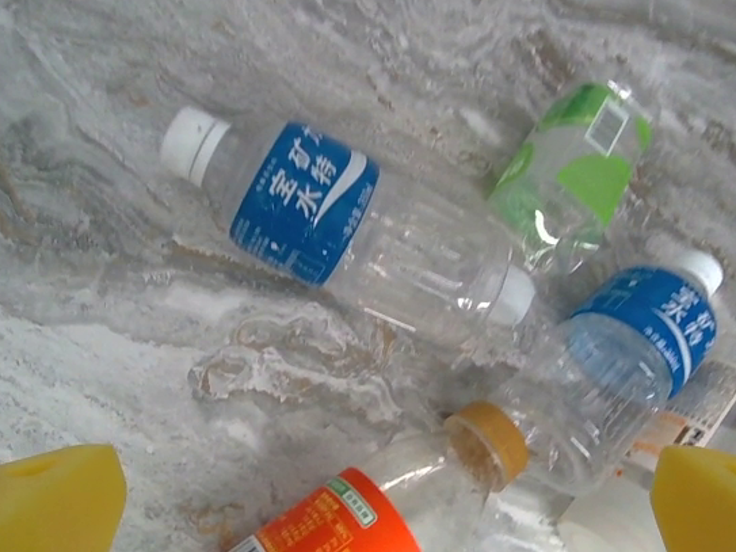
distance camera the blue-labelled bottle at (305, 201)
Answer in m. It's about 0.217 m away.
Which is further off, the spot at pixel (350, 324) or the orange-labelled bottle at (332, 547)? the spot at pixel (350, 324)
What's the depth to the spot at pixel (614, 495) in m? About 0.262 m.
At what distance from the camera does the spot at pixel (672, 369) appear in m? About 0.256 m.
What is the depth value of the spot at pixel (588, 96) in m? Roughly 0.285 m.
